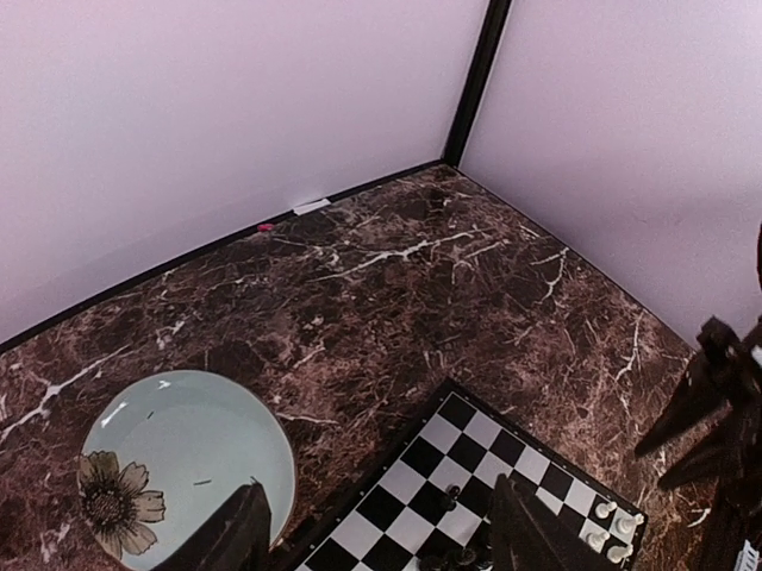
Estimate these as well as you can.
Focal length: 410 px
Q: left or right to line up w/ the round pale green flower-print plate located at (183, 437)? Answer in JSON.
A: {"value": "left"}
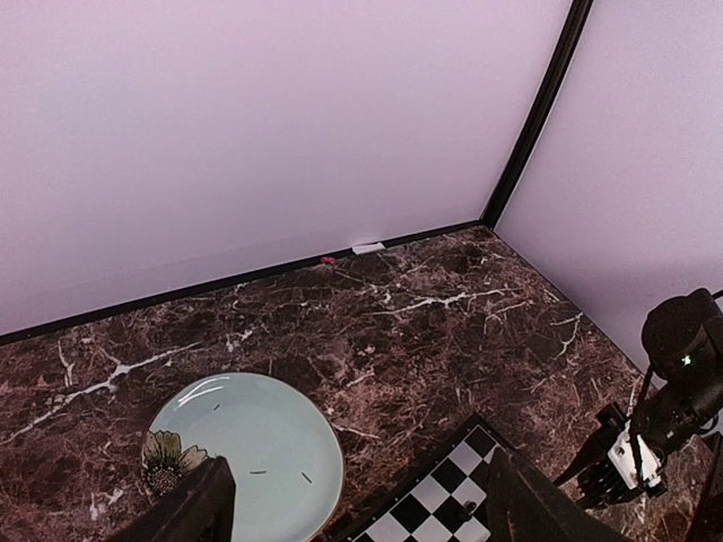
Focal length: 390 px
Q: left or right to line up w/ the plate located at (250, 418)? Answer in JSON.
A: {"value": "left"}
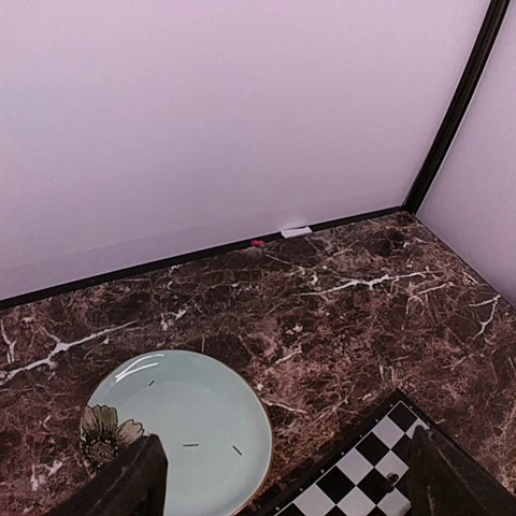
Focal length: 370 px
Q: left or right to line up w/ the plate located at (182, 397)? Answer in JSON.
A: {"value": "left"}
